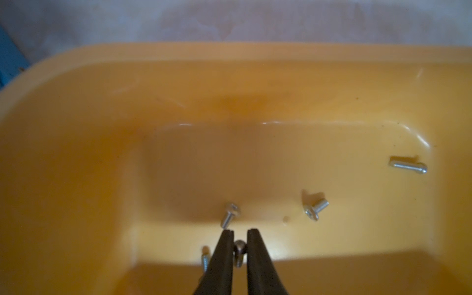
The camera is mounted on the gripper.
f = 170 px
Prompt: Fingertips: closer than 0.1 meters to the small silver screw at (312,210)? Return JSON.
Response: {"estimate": true}

